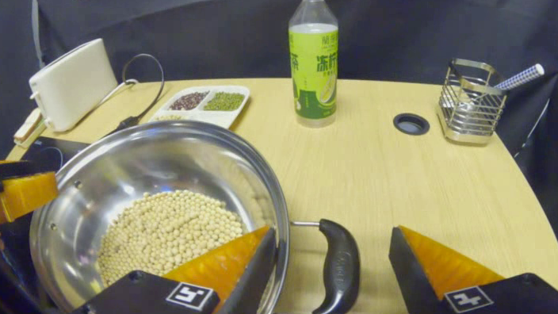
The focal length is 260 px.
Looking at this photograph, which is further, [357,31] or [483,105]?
[357,31]

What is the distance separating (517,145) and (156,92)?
107.6 centimetres

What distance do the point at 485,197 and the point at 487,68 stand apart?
0.729ft

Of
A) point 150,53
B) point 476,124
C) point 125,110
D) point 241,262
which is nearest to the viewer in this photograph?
point 241,262

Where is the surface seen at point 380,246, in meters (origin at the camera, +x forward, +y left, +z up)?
(0.200, -0.085, -0.093)

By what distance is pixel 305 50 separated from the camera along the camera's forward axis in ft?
0.92

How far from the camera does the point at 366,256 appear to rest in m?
0.20

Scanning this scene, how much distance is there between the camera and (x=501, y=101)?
8.55 inches

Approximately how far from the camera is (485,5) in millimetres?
338

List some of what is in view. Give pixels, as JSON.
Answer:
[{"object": "pot handle", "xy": [336, 271]}]

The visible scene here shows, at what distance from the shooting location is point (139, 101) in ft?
1.66

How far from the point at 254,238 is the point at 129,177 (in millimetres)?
202

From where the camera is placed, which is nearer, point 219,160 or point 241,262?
point 241,262

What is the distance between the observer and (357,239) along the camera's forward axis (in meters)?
0.21

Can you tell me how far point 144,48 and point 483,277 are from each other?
0.85m

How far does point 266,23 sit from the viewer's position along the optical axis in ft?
1.72

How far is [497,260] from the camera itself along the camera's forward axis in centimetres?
15.0

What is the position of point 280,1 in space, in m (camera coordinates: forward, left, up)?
(0.479, 0.015, 0.395)
